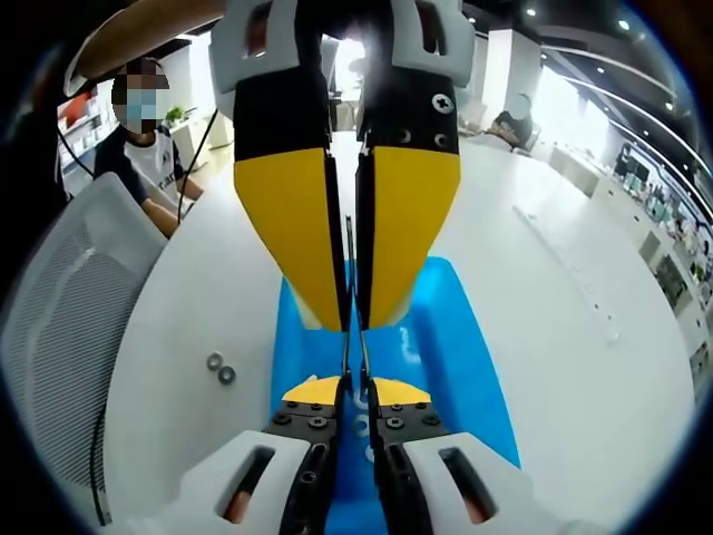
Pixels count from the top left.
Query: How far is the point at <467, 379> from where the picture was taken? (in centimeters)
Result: about 12.9 cm
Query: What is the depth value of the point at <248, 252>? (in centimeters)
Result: about 24.6 cm
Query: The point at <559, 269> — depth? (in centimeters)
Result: about 24.5 cm
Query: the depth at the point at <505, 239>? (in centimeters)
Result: about 28.3 cm
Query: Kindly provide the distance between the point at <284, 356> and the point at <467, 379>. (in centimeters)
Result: about 11.5 cm
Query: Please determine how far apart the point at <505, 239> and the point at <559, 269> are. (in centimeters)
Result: about 9.9 cm
